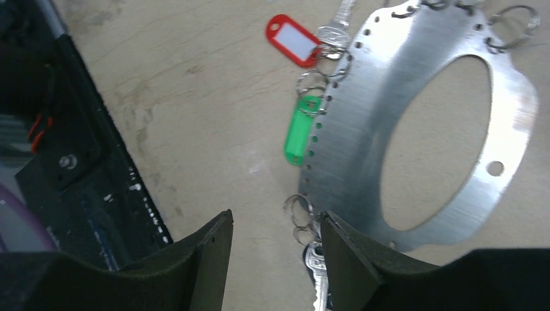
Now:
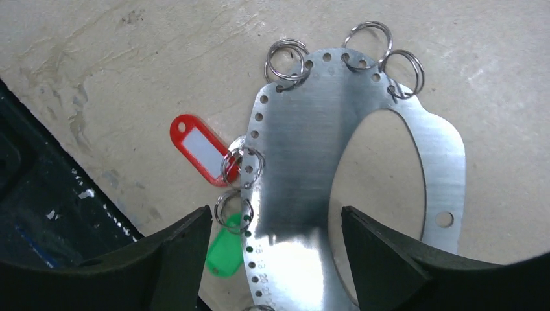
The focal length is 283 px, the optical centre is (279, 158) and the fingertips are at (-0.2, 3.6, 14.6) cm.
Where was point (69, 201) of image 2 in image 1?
[122, 190]
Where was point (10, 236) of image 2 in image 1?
[77, 208]
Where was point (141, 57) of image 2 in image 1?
[194, 96]
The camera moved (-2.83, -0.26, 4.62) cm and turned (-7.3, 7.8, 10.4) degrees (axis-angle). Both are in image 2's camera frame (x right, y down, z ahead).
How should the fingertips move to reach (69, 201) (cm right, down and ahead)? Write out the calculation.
Match in image 1: (122, 190)
Lens distortion: small
Without the rotation = (122, 190) rotated by (7.3, -7.8, -10.4) degrees = (76, 189)
Parallax in y = 189 - 201 = -12 px
Pixels from centre = 189 - 158 = 31 px
Depth = (focal length * move down - pixels from centre * move ahead) / parallax = (283 * (-0.26) - 31 * 4.62) / (-12) = (-73.58 - 143.22) / (-12) = -216.8 / (-12) = 18.1 cm
Right of the camera: about -13.7 cm
Down from the camera: about 2.8 cm
From the fingertips = (right, down, depth) - fingertips = (-13.7, 2.8, 18.1) - (-0.2, 3.6, 14.6) = (-13.5, -0.8, 3.5) cm
Would the fingertips close on that exact spot? no
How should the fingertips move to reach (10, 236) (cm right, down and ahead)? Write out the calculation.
Match in image 1: (77, 208)
Lens distortion: small
Without the rotation = (77, 208) rotated by (7.3, -7.8, -10.4) degrees = (29, 217)
Parallax in x = 29 - 10 = 19 px
Pixels from centre = 29 - 279 = -250 px
Depth = (focal length * move right - pixels from centre * move ahead) / parallax = (283 * (-2.83) - (-250) * 4.62) / 19 = (-800.89 - (-1155)) / 19 = 354.11 / 19 = 18.6 cm
Right of the camera: about -18.0 cm
Down from the camera: about 5.2 cm
From the fingertips = (right, down, depth) - fingertips = (-18.0, 5.2, 18.6) - (-0.2, 3.6, 14.6) = (-17.8, 1.6, 4.0) cm
Would the fingertips close on that exact spot? no
